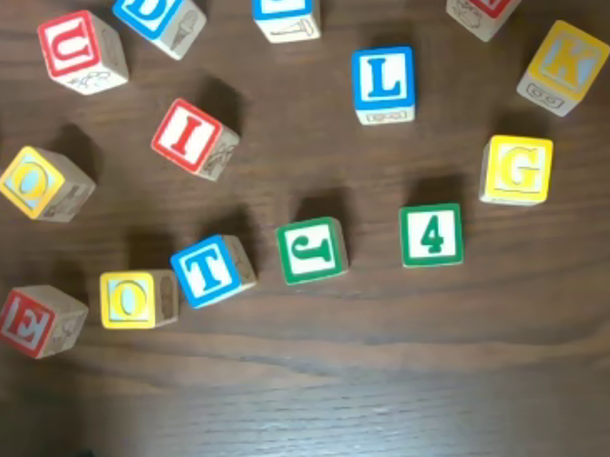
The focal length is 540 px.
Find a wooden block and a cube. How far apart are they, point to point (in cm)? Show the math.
Wooden block: at (44, 316), depth: about 29.1 cm
Cube: at (44, 184), depth: about 28.8 cm
Offset in the image plane: about 7.1 cm
Depth offset = 29.1 - 28.8 = 0.3 cm
Distance = sqrt(offset in the image plane^2 + depth offset^2) = sqrt(7.1^2 + 0.3^2) = 7.1 cm
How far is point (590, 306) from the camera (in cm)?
29.4
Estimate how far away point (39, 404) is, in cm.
32.7
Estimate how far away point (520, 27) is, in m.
0.291
